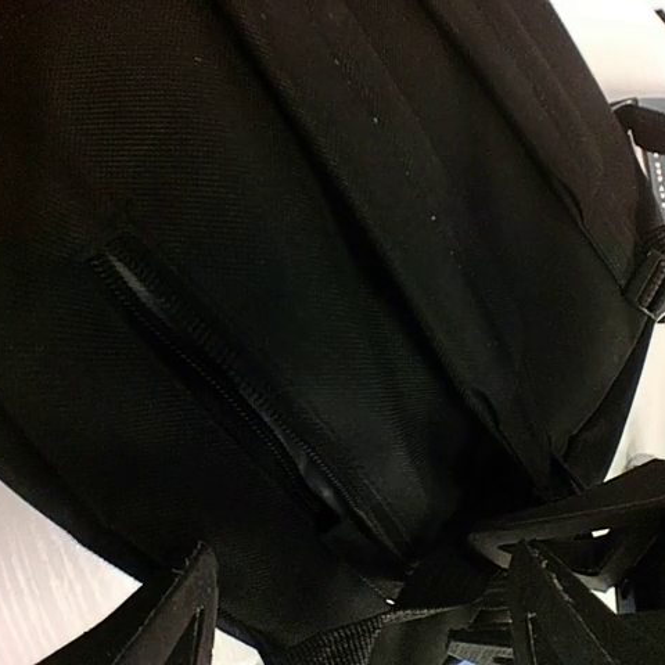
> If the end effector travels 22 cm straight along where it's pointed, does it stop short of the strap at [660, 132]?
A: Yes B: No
B
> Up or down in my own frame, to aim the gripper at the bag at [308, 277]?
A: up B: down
A
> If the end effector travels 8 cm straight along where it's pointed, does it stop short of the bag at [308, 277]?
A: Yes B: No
B
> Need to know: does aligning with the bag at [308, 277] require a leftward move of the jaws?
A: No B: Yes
B
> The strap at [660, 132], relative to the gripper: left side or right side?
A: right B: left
A
